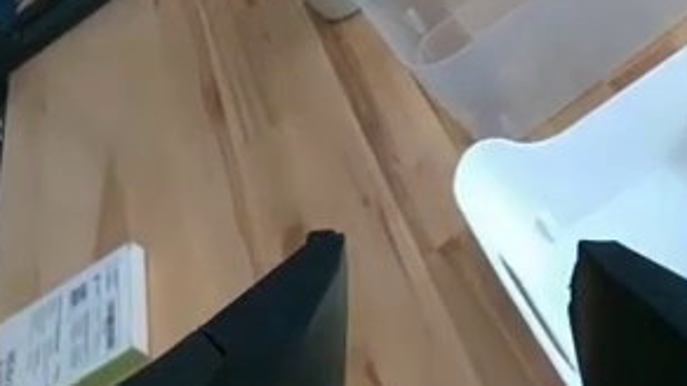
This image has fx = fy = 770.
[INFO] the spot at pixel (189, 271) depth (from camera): 48.6 centimeters
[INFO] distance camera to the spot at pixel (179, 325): 46.4 centimeters
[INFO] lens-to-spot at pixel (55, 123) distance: 69.9 centimeters
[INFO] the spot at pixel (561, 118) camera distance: 39.5 centimeters
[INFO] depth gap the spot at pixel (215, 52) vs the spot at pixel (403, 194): 19.7 centimeters
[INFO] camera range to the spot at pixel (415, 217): 41.2 centimeters
